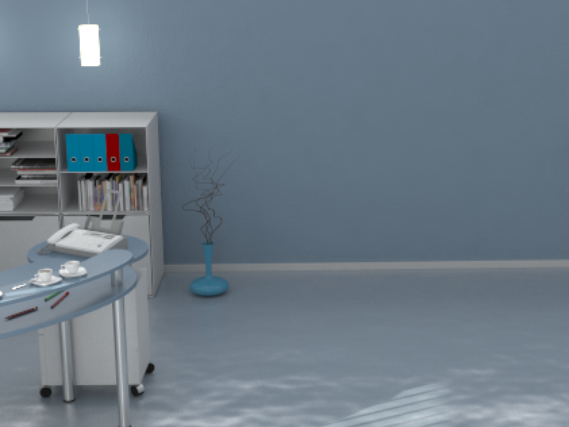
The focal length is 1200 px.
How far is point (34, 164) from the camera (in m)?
7.739
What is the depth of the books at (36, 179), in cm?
779.0
